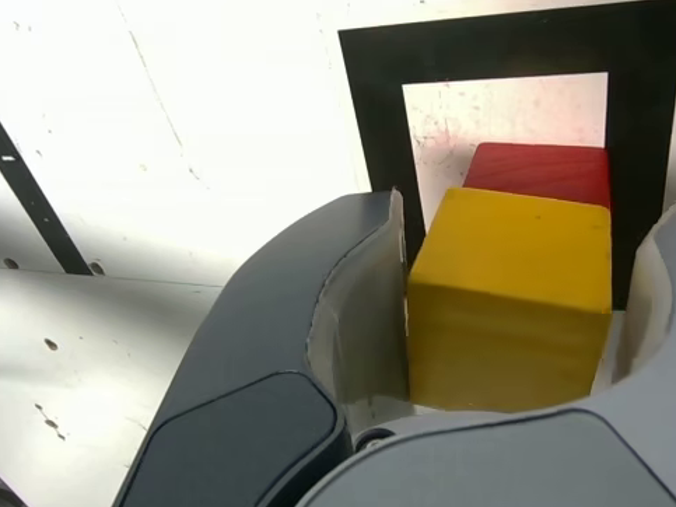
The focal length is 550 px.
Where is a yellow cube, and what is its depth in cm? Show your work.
Location: (510, 278)
Endpoints: (407, 295), (610, 305)
Apparent size = √((610 − 407)² + (305 − 295)²) = 203 px
Real size ≈ 4.0 cm
Distance from the camera = focal length × real size ÷ apparent size = 550 × 4.0 ÷ 203 = 10.8 cm
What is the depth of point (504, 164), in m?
0.163
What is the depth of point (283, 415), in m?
0.070
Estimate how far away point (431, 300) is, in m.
0.115
